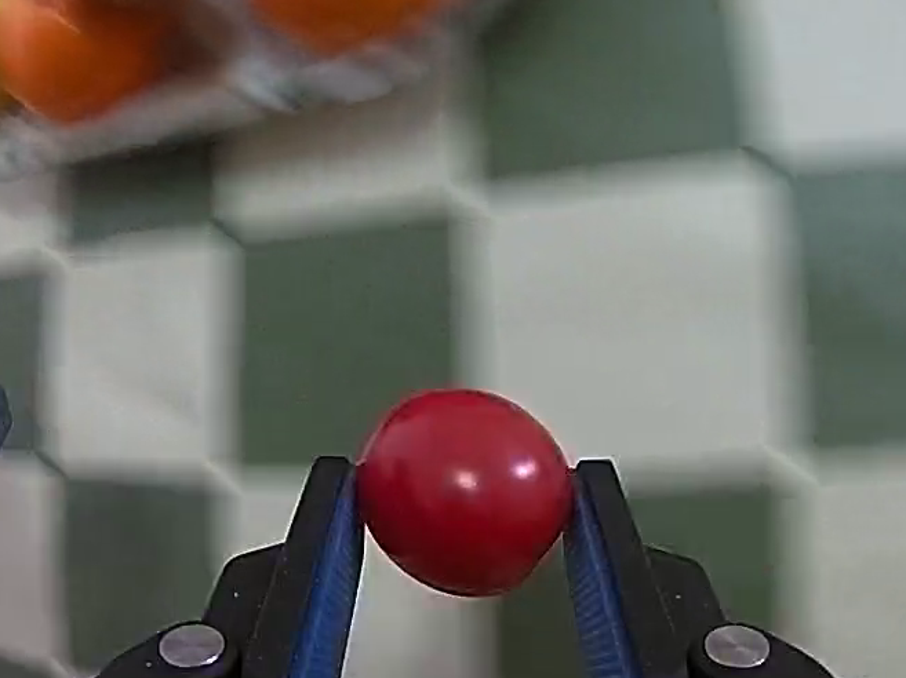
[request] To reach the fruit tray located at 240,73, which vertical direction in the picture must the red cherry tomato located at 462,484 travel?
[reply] Up.
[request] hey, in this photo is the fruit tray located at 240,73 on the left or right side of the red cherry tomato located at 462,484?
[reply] Left.
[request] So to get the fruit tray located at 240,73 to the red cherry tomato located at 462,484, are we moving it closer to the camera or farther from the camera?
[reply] Closer.
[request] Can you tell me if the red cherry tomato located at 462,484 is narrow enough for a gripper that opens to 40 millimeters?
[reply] Yes.
